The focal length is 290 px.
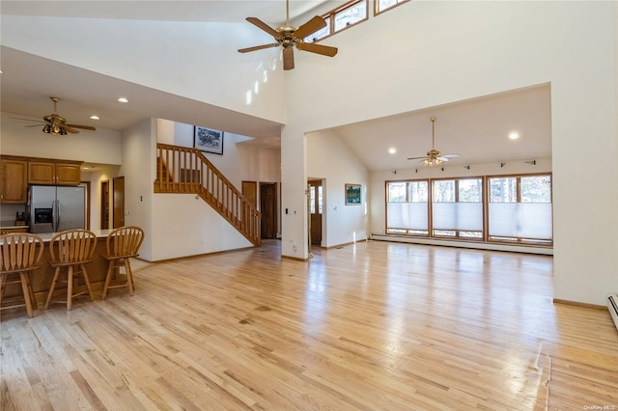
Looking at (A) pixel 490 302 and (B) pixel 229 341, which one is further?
(A) pixel 490 302

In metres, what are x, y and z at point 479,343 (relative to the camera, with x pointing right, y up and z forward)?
(1.60, -1.30, 2.70)

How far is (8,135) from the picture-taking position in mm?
6148

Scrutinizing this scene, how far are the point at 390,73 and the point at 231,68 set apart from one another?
306 cm

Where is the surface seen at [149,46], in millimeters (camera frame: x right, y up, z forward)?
(-2476, 2461, 4441)

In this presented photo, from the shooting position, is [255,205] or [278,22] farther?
[255,205]

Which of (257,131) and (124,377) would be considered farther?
(257,131)

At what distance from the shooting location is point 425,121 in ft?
23.1

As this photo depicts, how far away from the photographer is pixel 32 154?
6.45m

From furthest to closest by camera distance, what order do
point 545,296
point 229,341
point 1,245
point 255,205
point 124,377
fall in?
point 255,205
point 545,296
point 1,245
point 229,341
point 124,377

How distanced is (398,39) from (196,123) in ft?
15.1

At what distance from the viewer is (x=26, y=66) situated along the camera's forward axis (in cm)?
375

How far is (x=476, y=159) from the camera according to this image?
8.23 metres

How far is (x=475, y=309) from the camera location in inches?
142

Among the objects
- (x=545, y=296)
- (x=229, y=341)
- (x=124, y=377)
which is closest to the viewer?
(x=124, y=377)

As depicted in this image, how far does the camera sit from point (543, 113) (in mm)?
5895

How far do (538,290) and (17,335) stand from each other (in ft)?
21.6

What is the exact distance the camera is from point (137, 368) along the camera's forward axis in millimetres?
2320

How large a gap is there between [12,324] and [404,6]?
7166 mm

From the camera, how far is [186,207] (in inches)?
280

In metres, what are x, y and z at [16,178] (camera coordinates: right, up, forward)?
(-6.23, 0.57, 6.11)

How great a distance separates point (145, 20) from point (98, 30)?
74 cm

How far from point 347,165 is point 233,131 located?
12.3ft
